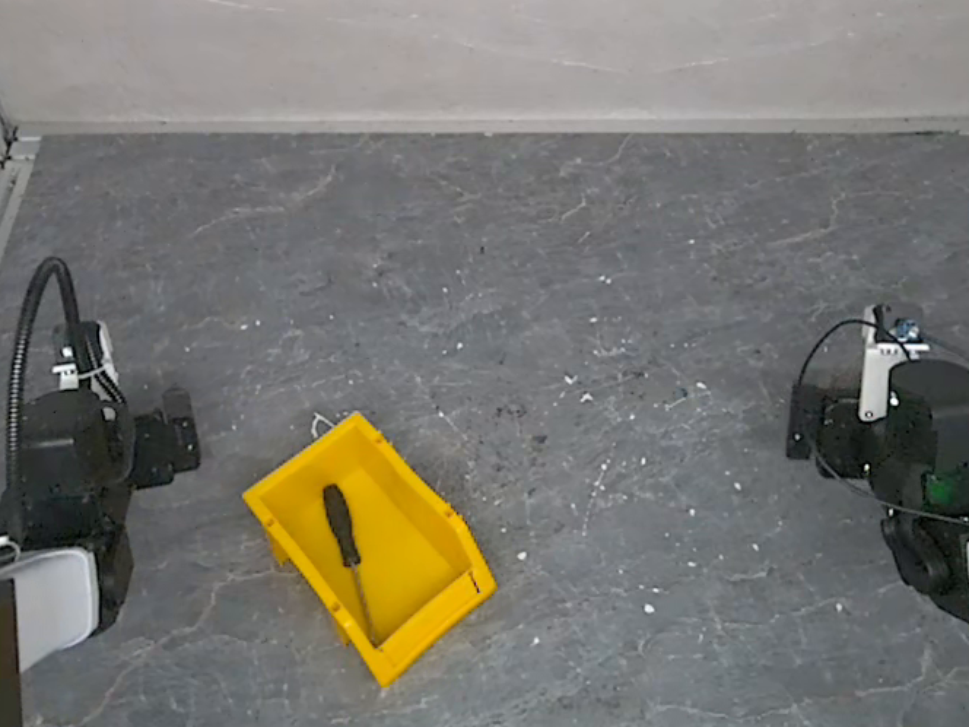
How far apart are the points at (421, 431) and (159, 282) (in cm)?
32.5
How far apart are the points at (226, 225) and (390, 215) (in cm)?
17.7
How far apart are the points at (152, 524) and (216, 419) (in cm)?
11.2
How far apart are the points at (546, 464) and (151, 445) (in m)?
0.348
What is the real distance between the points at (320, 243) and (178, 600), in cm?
39.2
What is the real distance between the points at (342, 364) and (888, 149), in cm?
67.7
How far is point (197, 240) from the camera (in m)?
1.136
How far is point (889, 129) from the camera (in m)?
1.269
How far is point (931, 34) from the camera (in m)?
1.185
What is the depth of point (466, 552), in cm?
85.1
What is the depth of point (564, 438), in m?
0.981
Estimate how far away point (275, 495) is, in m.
0.869
